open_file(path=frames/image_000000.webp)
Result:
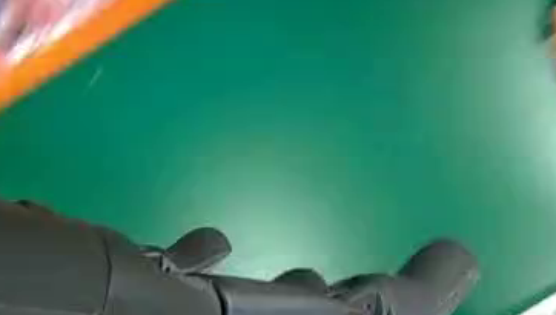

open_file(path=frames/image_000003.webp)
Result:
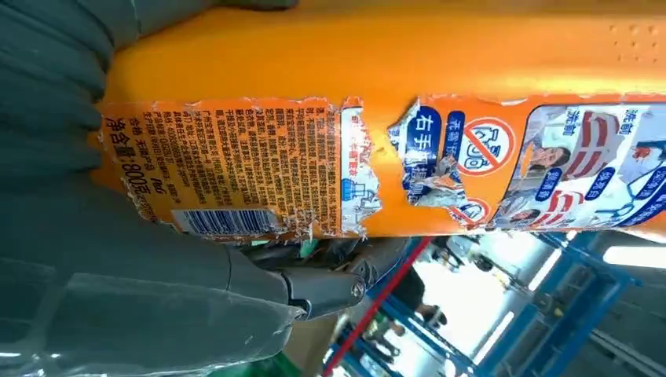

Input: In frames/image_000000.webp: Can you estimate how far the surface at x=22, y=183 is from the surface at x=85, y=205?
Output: Looks like 0.036 meters.
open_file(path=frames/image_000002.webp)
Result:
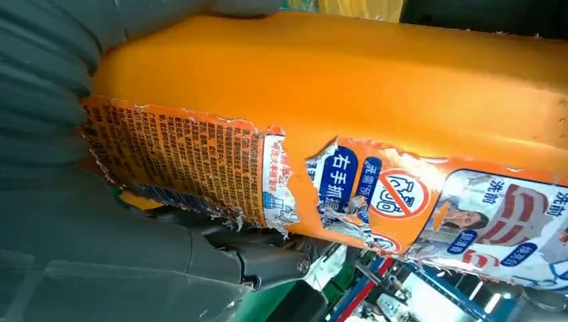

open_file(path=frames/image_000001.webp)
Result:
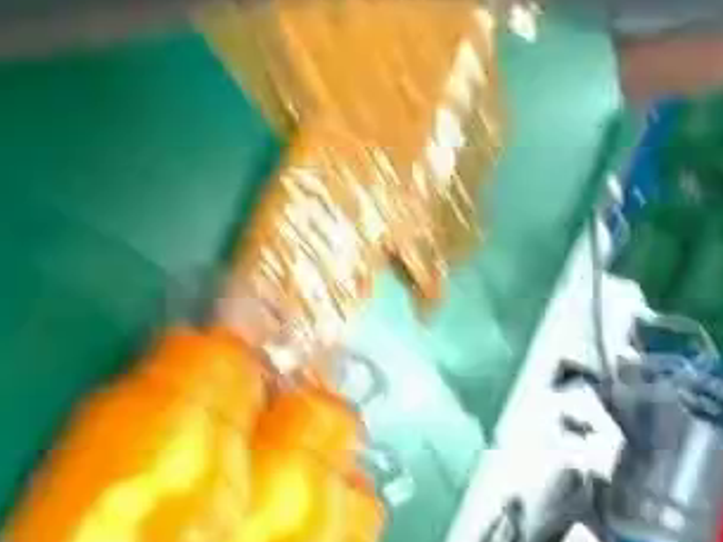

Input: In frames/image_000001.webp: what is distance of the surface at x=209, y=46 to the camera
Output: 0.419 meters, roughly.
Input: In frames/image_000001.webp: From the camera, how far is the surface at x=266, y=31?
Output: That's 0.441 meters.
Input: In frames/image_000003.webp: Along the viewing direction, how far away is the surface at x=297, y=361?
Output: Roughly 0.973 meters.
